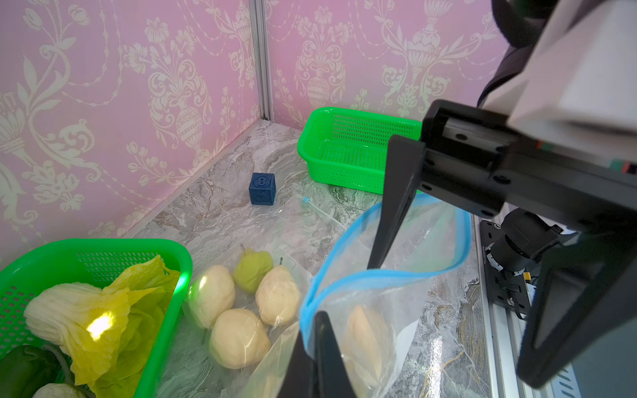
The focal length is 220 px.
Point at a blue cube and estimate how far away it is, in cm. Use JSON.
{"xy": [262, 188], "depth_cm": 52.4}
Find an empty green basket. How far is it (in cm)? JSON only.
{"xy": [344, 145], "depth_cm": 73.5}
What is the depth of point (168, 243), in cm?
36.6
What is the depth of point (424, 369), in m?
0.355
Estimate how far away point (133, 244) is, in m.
0.362
